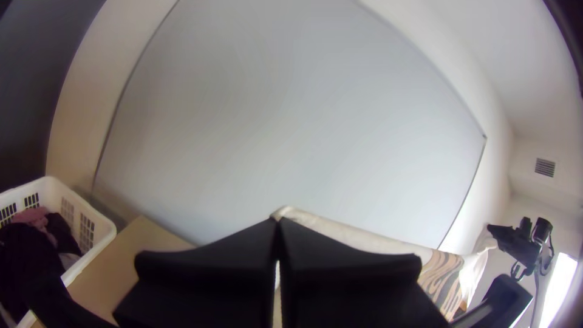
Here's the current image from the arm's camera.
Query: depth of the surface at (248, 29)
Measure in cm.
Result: 70.2 centimeters
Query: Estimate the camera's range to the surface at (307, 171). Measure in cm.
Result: 80.6 centimeters
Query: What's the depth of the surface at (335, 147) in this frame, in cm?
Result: 79.7 centimeters
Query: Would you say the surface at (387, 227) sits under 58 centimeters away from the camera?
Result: no
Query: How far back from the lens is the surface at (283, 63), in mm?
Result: 733 millimeters
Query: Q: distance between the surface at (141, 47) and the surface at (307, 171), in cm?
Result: 92.4 centimeters
